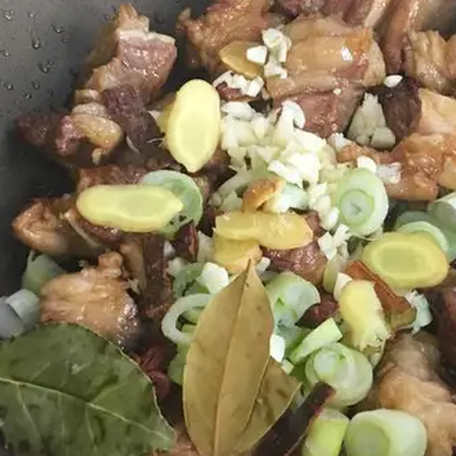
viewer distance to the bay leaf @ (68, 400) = 43.9 cm
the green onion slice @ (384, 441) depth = 45.2 cm
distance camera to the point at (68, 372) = 44.3 cm
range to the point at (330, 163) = 51.3 cm
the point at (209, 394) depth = 44.9 cm
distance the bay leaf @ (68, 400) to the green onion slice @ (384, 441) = 9.0 cm
